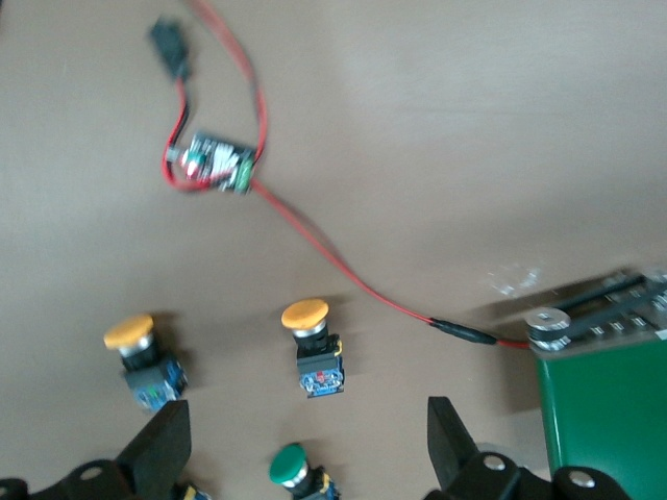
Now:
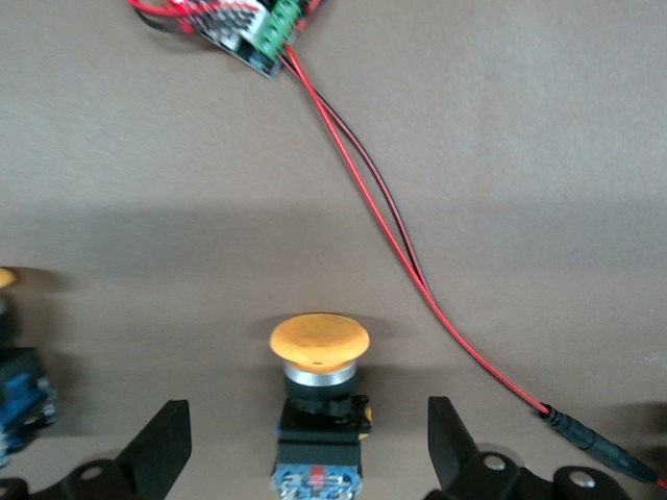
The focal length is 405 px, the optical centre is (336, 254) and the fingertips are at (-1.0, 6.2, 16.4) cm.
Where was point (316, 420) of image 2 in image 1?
[312, 351]
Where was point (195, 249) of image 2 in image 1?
[232, 284]
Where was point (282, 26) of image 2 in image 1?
[245, 173]
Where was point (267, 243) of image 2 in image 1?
[267, 272]
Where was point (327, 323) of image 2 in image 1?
[306, 305]
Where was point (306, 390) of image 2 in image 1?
[303, 338]
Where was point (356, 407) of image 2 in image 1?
[332, 341]
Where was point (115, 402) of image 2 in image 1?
[215, 366]
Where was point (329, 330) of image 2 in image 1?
[308, 308]
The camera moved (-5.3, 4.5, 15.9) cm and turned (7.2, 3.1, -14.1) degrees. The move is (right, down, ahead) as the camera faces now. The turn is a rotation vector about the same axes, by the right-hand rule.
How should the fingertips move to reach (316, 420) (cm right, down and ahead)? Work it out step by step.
In image 1: (312, 351)
Lens distortion: small
Without the rotation = (312, 351) rotated by (-7.2, -3.1, 14.1) degrees = (258, 395)
Disparity in x = 258 - 316 = -58 px
Pixels from centre = 258 - 336 = -78 px
Depth = (focal length × move right - pixels from centre × move ahead) / disparity = (405 × (-5.3) - (-78) × 15.9) / (-58) = (-2146.5 - (-1240.2)) / (-58) = -906.3 / (-58) = 15.6 cm
Right of the camera = (x - centre x) × depth / focal length = (316 - 336) × 15.6 / 405 = -0.8 cm
Down from the camera = (y - centre y) × depth / focal length = (420 - 254) × 15.6 / 405 = 6.4 cm
From the fingertips = (right, down, depth) - fingertips = (-0.8, 6.4, 15.6) - (-1.0, 6.2, 16.4) = (0.2, 0.2, -0.8) cm
Between the fingers? yes
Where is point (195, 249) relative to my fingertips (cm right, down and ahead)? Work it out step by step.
In image 1: (232, 284)
Lens distortion: small
Without the rotation = (232, 284) rotated by (-7.2, -3.1, 14.1) degrees = (196, 306)
Disparity in y = 306 - 249 = 57 px
Pixels from centre = 306 - 254 = 52 px
Depth = (focal length × move down - pixels from centre × move ahead) / disparity = (405 × 4.5 - 52 × 15.9) / 57 = (1822.5 - 826.8) / 57 = 995.7 / 57 = 17.5 cm
Right of the camera = (x - centre x) × depth / focal length = (195 - 336) × 17.5 / 405 = -6.1 cm
Down from the camera = (y - centre y) × depth / focal length = (249 - 254) × 17.5 / 405 = -0.2 cm
From the fingertips = (right, down, depth) - fingertips = (-6.1, -0.2, 17.5) - (-1.0, 6.2, 16.4) = (-5.1, -6.4, 1.1) cm
Between the fingers? no
